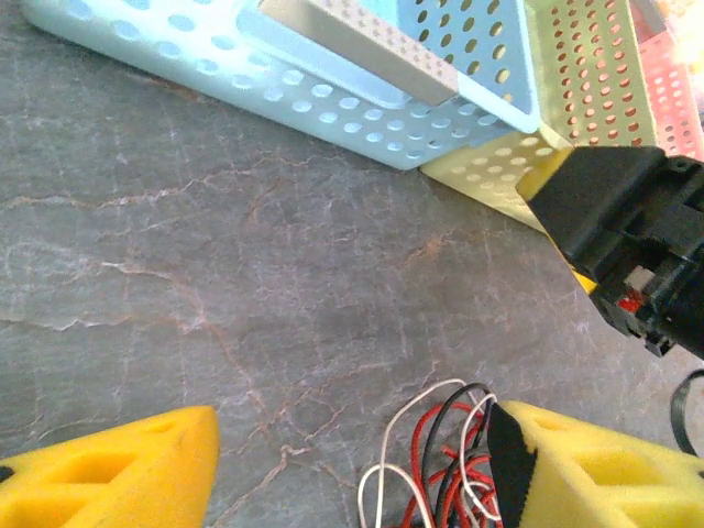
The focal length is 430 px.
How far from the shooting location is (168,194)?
0.17 metres

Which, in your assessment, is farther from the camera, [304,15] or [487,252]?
[487,252]

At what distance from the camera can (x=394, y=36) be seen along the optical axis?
0.476ft

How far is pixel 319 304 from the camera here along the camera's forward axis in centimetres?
20.8

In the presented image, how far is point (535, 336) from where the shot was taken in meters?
0.33

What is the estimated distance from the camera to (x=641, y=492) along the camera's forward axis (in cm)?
5.8

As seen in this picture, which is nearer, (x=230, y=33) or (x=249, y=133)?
(x=230, y=33)

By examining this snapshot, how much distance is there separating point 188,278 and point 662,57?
0.65m

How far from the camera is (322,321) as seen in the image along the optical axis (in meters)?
0.21

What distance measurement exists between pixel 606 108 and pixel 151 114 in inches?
15.36

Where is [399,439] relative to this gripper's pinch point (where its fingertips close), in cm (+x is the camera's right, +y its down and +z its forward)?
(2.6, 5.5, 12.9)

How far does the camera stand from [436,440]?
239 millimetres

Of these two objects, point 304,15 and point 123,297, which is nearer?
point 304,15

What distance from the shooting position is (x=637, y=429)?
0.42 m

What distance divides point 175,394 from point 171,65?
127mm

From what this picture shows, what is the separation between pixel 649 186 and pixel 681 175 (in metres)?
0.01

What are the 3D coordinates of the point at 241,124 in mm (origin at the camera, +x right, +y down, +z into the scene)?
(-49, -65, 201)

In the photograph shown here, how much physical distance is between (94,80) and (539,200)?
0.20 metres

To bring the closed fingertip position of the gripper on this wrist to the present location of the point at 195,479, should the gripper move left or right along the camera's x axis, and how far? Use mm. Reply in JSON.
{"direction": "left", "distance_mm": 30}

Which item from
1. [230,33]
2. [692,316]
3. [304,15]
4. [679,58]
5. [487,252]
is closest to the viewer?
[304,15]

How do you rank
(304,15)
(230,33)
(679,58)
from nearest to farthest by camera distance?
(304,15)
(230,33)
(679,58)

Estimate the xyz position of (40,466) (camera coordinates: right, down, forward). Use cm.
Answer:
(-4.7, 3.1, 6.6)

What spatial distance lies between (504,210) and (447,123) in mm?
146

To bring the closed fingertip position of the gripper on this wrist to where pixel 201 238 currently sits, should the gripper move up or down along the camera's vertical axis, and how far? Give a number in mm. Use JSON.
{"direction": "up", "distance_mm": 46}

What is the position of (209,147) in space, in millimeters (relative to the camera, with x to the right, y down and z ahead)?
(-60, -51, 189)

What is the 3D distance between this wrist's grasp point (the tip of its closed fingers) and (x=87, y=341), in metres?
0.10

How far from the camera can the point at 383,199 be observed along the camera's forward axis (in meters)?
0.25
